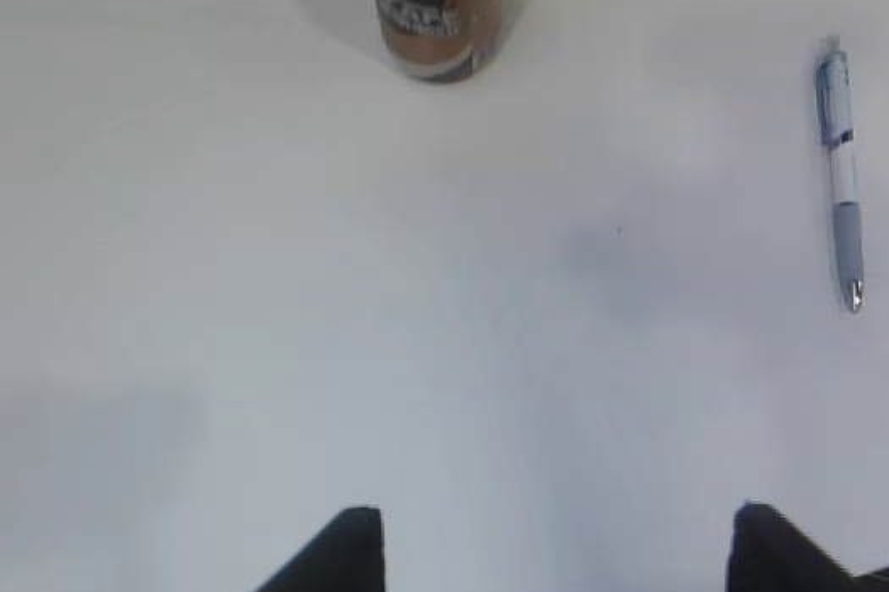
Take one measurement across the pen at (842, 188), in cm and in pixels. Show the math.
Real span ≈ 13.9 cm
Edges: (829, 48), (854, 312)
Span in pixels = √((854 − 829)² + (312 − 48)²) = 265 px
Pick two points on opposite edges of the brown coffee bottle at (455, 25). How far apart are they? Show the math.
Real span ≈ 5.5 cm
Edges: (381, 25), (500, 25)
Span in pixels = 500 − 381 = 119 px
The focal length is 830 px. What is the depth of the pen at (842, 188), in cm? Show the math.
Depth = focal length × real span ÷ span in pixels = 830 × 13.9 ÷ 265 = 43.5 cm
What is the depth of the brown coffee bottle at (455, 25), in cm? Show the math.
Depth = focal length × real span ÷ span in pixels = 830 × 5.5 ÷ 119 = 38.4 cm
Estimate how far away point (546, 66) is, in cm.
42.4
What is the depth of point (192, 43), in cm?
40.8
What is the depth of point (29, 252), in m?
0.381
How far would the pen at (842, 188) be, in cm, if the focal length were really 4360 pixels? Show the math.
Depth = focal length × real span ÷ span in pixels = 4360 × 13.9 ÷ 265 = 228.7 cm
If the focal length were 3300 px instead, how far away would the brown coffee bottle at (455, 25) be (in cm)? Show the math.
Depth = focal length × real span ÷ span in pixels = 3300 × 5.5 ÷ 119 = 152.5 cm
